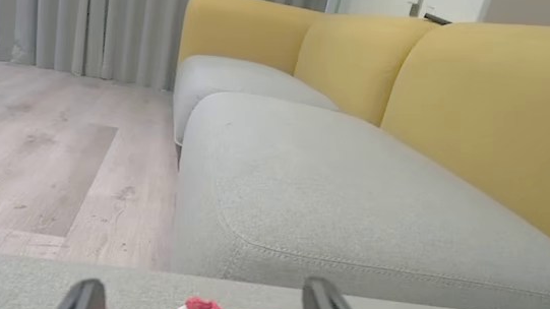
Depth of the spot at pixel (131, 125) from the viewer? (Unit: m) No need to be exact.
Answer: 2.3 m.
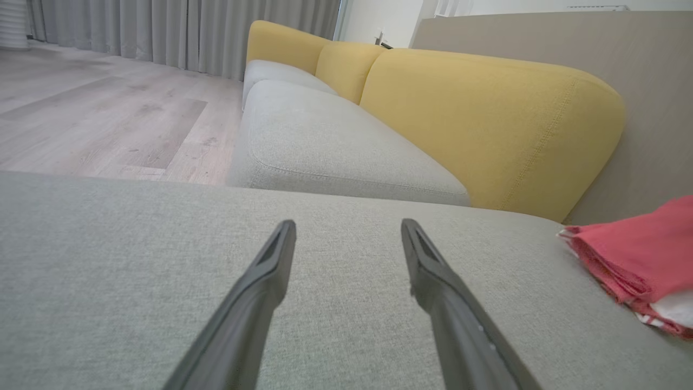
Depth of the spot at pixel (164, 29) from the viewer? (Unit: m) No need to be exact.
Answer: 2.6 m.
